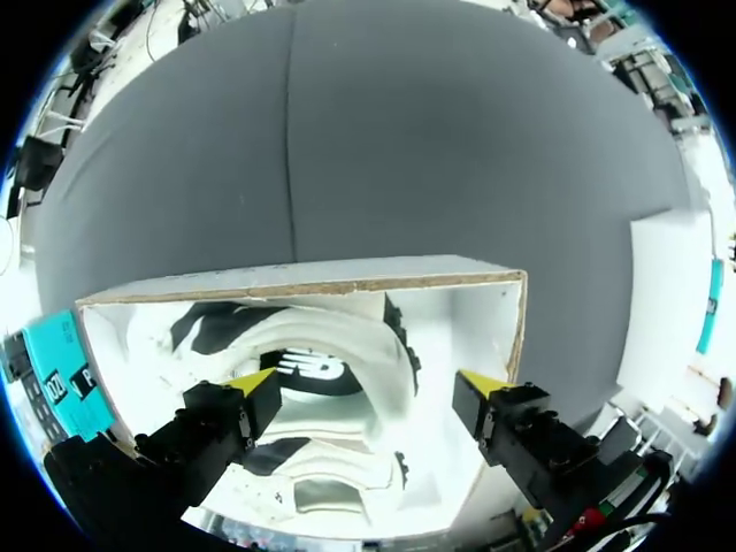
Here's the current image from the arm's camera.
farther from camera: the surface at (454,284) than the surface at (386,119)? no
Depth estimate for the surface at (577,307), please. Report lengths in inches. About 8.6in from the camera.
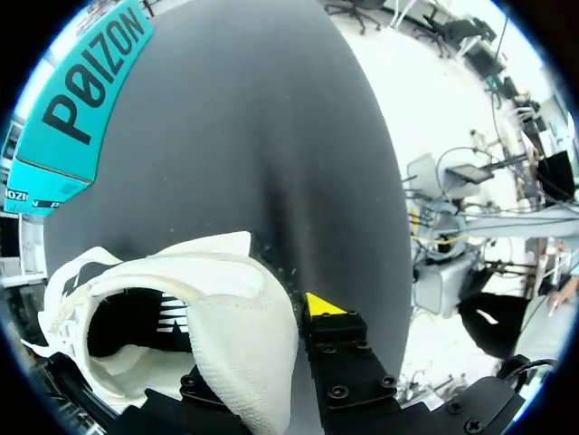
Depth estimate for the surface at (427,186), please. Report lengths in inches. About 27.7in from the camera.
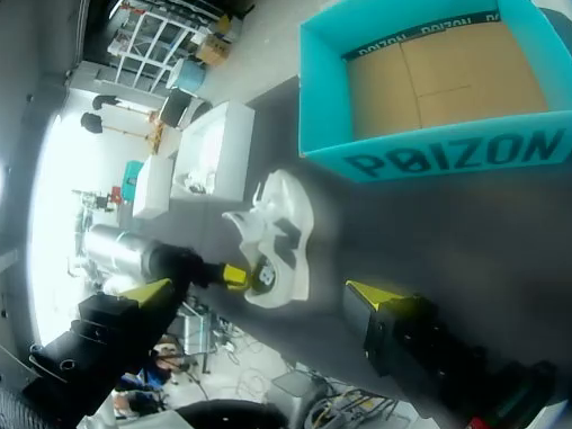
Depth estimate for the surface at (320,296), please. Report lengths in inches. About 17.6in from the camera.
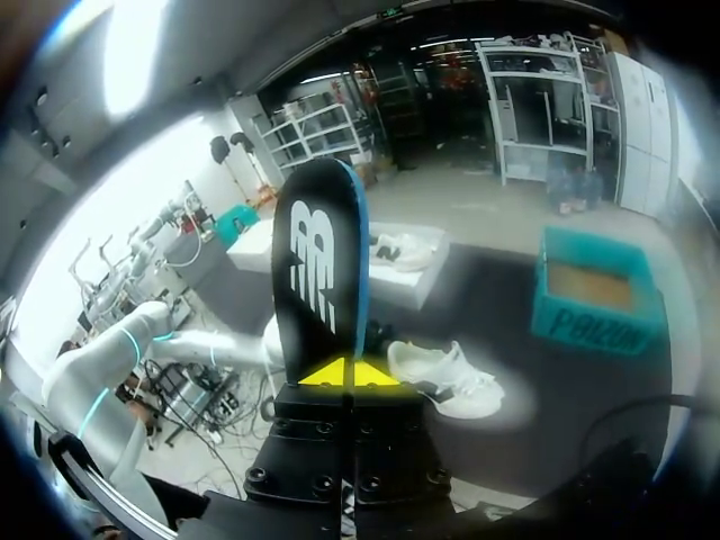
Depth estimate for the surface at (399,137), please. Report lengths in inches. About 169.4in from the camera.
